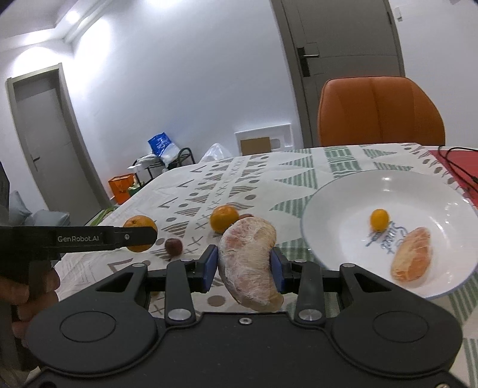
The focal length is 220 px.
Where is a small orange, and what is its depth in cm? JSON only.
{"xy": [224, 216], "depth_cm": 29.1}
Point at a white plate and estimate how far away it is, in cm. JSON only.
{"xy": [334, 223], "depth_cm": 24.6}
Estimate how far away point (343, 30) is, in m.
1.158
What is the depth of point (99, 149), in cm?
233.9
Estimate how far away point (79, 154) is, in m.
2.156
